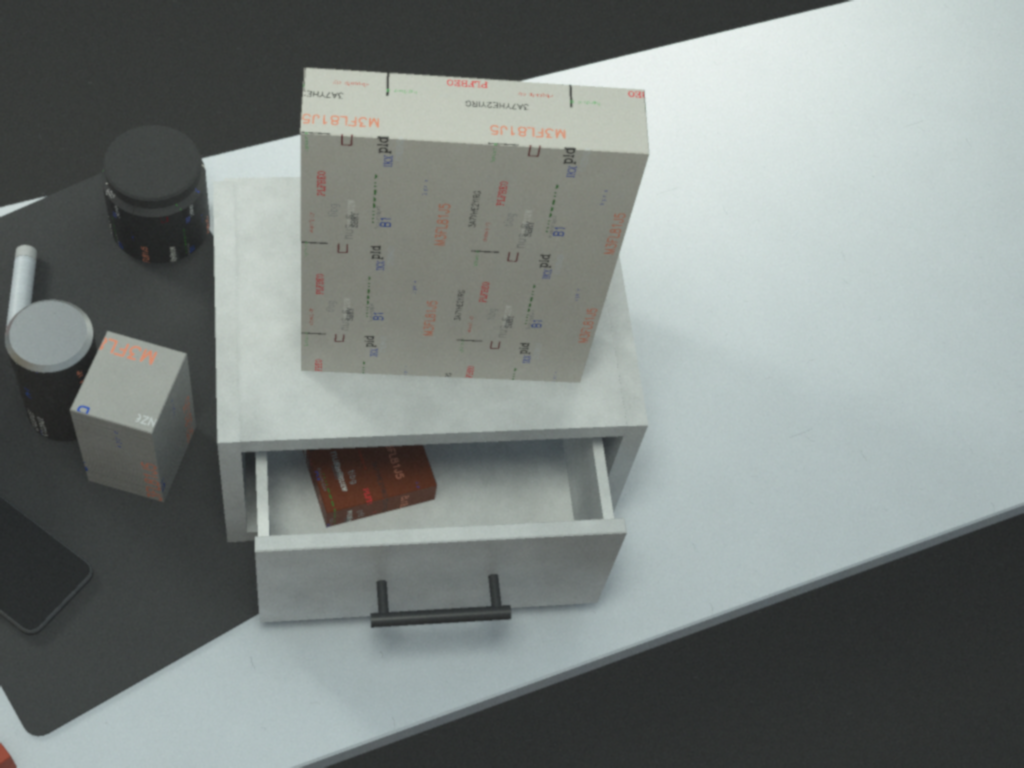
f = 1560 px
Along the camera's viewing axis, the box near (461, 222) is 997 mm out.
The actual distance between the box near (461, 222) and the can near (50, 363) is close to 383 mm.
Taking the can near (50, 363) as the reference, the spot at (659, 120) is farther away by 353 mm.
